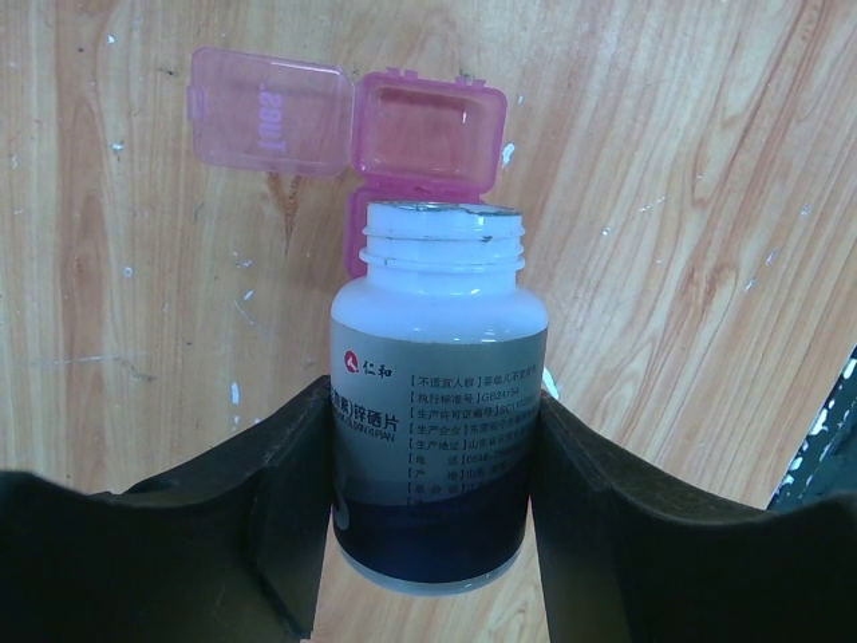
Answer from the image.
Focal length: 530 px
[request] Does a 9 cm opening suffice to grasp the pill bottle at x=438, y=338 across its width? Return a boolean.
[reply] true
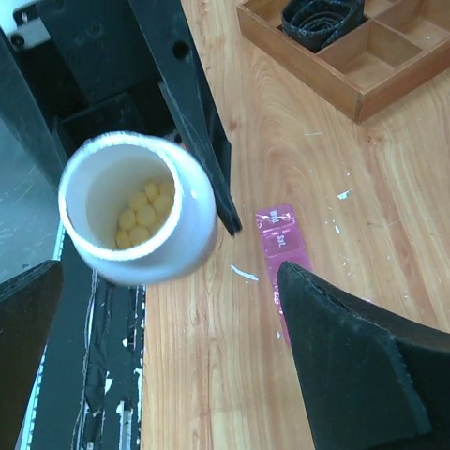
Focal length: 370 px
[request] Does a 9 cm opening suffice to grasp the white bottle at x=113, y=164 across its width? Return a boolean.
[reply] true
